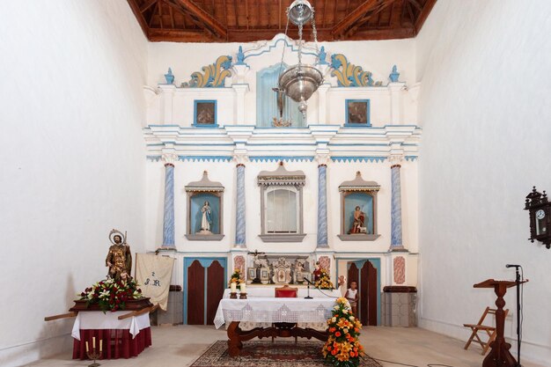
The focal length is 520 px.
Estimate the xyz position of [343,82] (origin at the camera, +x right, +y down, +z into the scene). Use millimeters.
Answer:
(1937, -2874, 14664)

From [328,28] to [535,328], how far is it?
1022 centimetres

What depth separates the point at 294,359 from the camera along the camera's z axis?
808 cm

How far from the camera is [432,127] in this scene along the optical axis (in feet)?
42.0

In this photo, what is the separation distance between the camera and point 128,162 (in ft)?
41.4

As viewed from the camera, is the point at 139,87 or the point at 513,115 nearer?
the point at 513,115

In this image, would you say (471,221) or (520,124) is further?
(471,221)

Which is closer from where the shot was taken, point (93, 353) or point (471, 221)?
point (93, 353)

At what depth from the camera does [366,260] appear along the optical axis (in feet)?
45.1

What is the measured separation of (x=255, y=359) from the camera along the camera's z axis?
318 inches

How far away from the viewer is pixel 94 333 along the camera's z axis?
324 inches

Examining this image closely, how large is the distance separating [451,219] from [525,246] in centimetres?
320

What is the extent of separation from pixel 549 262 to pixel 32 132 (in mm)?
7916

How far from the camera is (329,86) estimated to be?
47.1ft

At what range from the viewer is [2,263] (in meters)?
7.06

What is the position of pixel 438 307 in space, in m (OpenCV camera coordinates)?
(3.79, 2.88, 11.98)

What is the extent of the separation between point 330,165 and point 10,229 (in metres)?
8.73

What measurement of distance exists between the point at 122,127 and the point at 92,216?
9.29ft

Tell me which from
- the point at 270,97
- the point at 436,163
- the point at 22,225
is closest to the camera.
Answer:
the point at 22,225

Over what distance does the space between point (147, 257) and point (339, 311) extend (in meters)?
6.26

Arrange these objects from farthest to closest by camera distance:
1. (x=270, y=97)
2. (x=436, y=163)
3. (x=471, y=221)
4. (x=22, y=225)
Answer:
(x=270, y=97) → (x=436, y=163) → (x=471, y=221) → (x=22, y=225)

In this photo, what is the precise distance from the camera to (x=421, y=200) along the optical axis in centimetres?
1362

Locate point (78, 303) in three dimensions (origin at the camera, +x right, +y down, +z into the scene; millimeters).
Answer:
(-3169, 1929, 8320)
